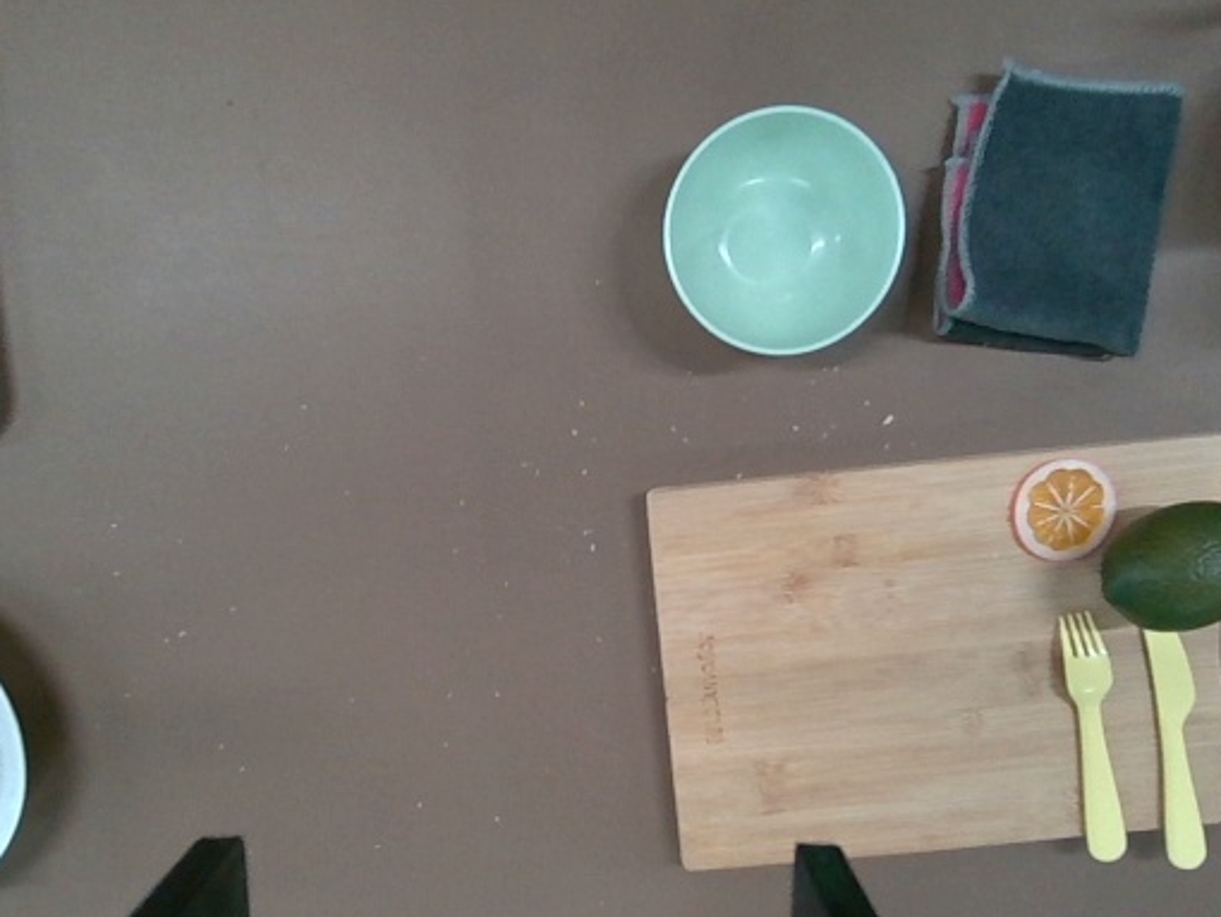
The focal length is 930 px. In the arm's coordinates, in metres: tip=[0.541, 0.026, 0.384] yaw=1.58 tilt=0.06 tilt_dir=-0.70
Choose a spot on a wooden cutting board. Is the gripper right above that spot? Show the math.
Wooden cutting board: at (867, 702)
Where the gripper would land: (592, 522)
Offset right in the image ≈ 0.162 m
Offset up in the image ≈ -0.107 m
Image right, in the arm's axes = (cos(yaw), sin(yaw)) = (cos(1.58), sin(1.58)) = (-0.009, 1.000)
Image up, in the arm's axes = (-sin(yaw), cos(yaw)) = (-1.000, -0.009)
Move = offset right * image right + offset up * image up = 0.162 * (-0.009, 1.000) + (-0.107) * (-1.000, -0.009) = (0.106, 0.163) m
New position = tip + move = (0.541, 0.026) + (0.106, 0.163) = (0.647, 0.189) m
Distance to move = sqrt(0.106^2 + 0.163^2) = 0.194 m
Lined up (within 0.02 m)? 0.194 >= 0.02, so no
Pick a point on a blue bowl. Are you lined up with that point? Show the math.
Blue bowl: at (784, 219)
Where the gripper would land: (592, 522)
Offset right in the image ≈ 0.105 m
Offset up in the image ≈ 0.167 m
Image right, in the arm's axes = (cos(yaw), sin(yaw)) = (cos(1.58), sin(1.58)) = (-0.009, 1.000)
Image up, in the arm's axes = (-sin(yaw), cos(yaw)) = (-1.000, -0.009)
Move = offset right * image right + offset up * image up = 0.105 * (-0.009, 1.000) + 0.167 * (-1.000, -0.009) = (-0.168, 0.103) m
New position = tip + move = (0.541, 0.026) + (-0.168, 0.103) = (0.373, 0.129) m
Distance to move = sqrt((-0.168)^2 + 0.103^2) = 0.197 m
Lined up (within 0.02 m)? 0.197 >= 0.02, so no
